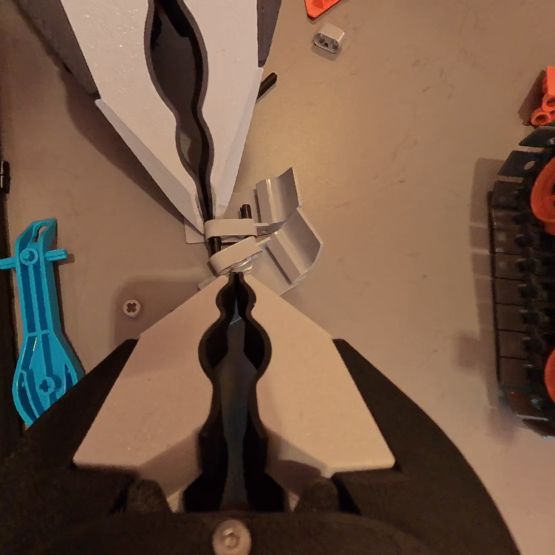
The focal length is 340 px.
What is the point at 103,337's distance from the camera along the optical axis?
140 mm

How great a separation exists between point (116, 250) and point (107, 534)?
131 mm

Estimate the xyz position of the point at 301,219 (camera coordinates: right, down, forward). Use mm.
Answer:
(9, -24, 148)

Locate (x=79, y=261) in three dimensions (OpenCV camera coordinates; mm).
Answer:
(-93, -7, 149)

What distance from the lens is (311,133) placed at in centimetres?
18.8

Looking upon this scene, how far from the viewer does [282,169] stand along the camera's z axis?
7.03 inches

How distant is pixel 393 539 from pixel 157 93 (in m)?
0.136

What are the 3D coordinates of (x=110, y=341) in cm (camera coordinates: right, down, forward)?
(-7.5, 2.9, 14.0)

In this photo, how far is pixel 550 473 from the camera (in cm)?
14.8

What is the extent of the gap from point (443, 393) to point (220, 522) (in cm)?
13.2

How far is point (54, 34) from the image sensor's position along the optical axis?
10.1 centimetres

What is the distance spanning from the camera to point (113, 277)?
0.149m

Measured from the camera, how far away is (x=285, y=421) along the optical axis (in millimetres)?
70

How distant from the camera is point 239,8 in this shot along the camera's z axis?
117 millimetres

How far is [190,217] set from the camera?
14.8 cm

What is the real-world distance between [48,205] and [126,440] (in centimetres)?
14.2

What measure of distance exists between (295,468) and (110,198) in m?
0.150
